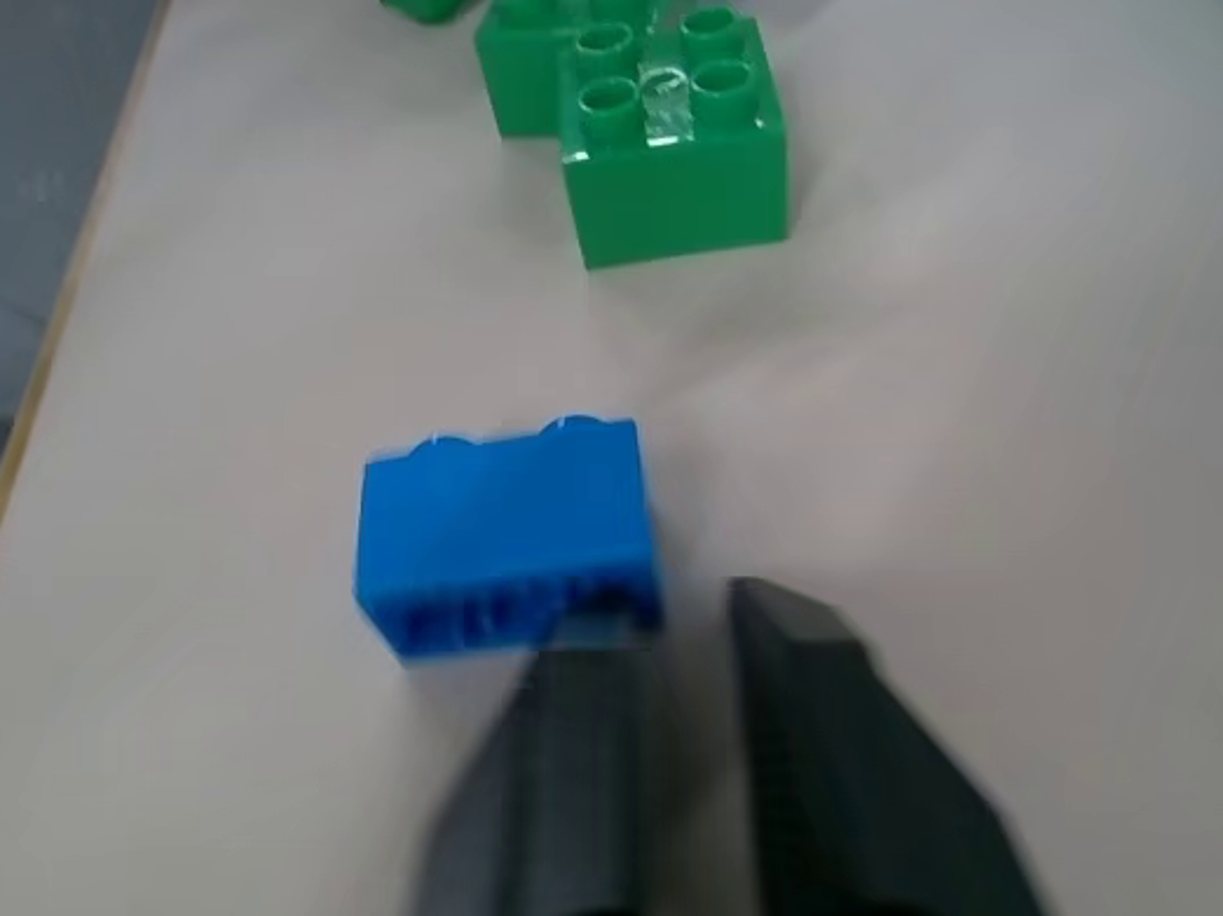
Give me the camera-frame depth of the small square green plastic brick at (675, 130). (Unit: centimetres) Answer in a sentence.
The small square green plastic brick at (675, 130) has a depth from the camera of 13.4 cm.
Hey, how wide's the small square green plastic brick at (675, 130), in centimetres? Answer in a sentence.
A gripper closing on the small square green plastic brick at (675, 130) needs an opening of about 3.2 cm.
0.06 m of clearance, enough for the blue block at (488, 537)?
yes
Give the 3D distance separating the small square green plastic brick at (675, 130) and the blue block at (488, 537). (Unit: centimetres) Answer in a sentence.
The segment joining the small square green plastic brick at (675, 130) and the blue block at (488, 537) has a length of 7.3 cm.
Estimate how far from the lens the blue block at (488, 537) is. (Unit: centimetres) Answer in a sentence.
In this image, the depth of the blue block at (488, 537) is roughly 9.6 cm.
